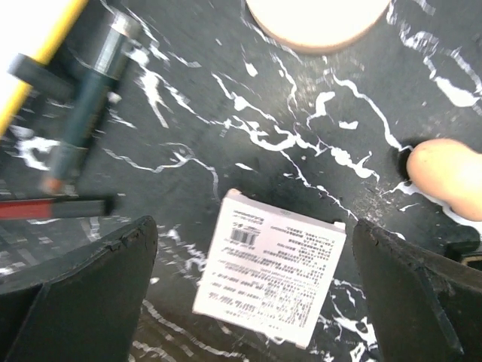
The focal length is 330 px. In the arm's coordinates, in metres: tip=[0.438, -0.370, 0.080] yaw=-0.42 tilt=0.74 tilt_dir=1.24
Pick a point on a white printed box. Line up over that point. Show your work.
White printed box: pixel (275, 248)
Going straight down, the gripper lands at: (261, 201)
Offset right in the picture: about 0.008 m
Offset up in the picture: about -0.028 m
Picture right, in the arm's axes = (cos(yaw), sin(yaw)) = (cos(-0.42), sin(-0.42)) = (0.913, -0.408)
Picture up, in the arm's axes = (-sin(yaw), cos(yaw)) = (0.408, 0.913)
Move = offset right * picture right + offset up * picture up = 0.008 * (0.913, -0.408) + (-0.028) * (0.408, 0.913) = (-0.004, -0.029) m
Goal = tip + move = (0.438, -0.370) + (-0.004, -0.029) = (0.434, -0.399) m
Distance to move = sqrt((-0.004)^2 + (-0.029)^2) = 0.029 m
Lined up to begin with (within 0.02 m)? 0.029 >= 0.02, so no
